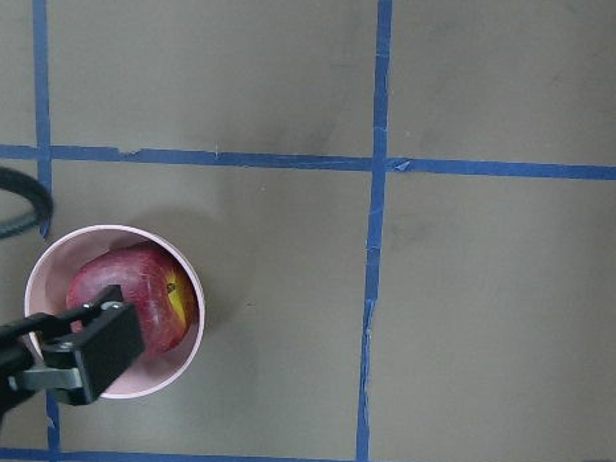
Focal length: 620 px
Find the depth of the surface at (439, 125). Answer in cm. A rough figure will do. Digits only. 44
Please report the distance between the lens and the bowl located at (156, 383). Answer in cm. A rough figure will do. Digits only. 42
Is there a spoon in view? No, there is no spoon in view.
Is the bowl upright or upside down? The bowl is upright.
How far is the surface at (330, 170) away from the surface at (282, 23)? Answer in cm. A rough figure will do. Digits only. 11
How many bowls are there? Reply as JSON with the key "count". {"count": 1}
